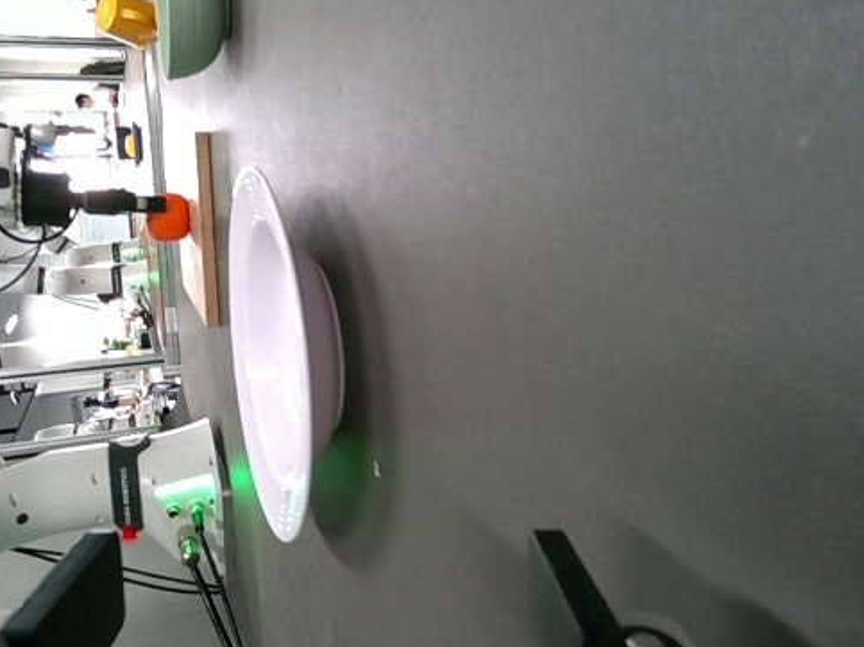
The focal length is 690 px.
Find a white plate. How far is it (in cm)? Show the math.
Location: (310, 401)
Opposite edges: (275, 200), (302, 524)
Apparent size = √((302 − 275)² + (524 − 200)²) = 325 px
Actual size ≈ 16.2 cm
Depth = focal length × actual size ÷ apparent size = 690 × 16.2 ÷ 325 = 34.4 cm
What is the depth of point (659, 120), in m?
0.15
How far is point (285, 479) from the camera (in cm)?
41.3
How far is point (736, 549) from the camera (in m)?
0.14
